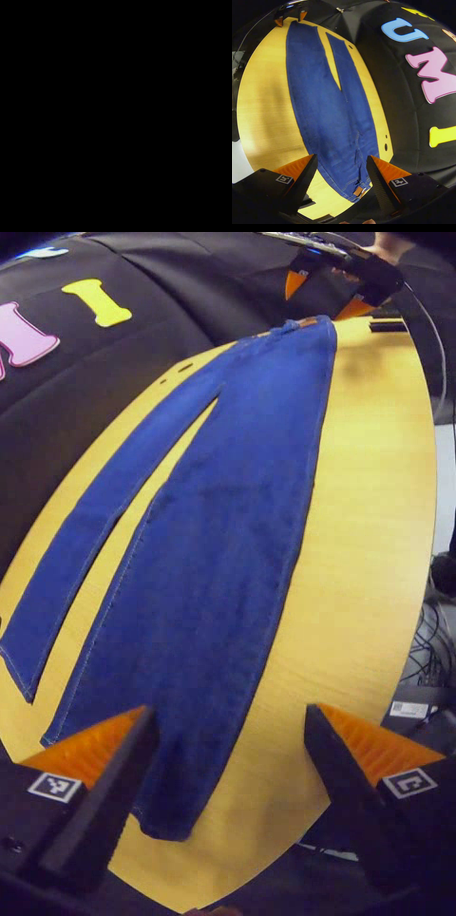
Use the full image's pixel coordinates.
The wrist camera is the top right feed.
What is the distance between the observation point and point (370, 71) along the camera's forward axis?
0.697m

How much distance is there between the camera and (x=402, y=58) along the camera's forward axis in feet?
1.597

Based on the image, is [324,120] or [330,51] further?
[330,51]

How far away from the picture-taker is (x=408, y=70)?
0.481m

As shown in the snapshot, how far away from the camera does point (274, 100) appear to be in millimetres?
167

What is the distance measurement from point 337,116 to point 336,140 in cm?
8.0

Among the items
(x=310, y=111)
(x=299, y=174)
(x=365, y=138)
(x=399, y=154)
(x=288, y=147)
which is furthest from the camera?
(x=399, y=154)

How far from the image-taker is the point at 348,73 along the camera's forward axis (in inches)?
16.90

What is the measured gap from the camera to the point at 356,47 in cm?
71.8

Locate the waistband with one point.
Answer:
(354, 189)

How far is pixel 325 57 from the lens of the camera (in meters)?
0.336

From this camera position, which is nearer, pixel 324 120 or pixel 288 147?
pixel 288 147

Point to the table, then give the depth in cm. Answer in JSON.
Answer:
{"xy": [264, 109], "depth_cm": 14.7}

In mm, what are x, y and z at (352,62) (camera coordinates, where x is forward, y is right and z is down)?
(515, 51, -327)

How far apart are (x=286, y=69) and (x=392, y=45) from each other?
28.47 inches

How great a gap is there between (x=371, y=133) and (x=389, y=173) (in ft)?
1.195

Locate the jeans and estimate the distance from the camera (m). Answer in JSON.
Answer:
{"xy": [329, 109], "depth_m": 0.280}

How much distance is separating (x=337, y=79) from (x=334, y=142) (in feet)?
0.828

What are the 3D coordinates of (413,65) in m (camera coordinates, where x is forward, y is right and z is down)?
(0.447, 0.432, -0.336)

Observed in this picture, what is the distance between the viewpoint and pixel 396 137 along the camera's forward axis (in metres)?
0.626
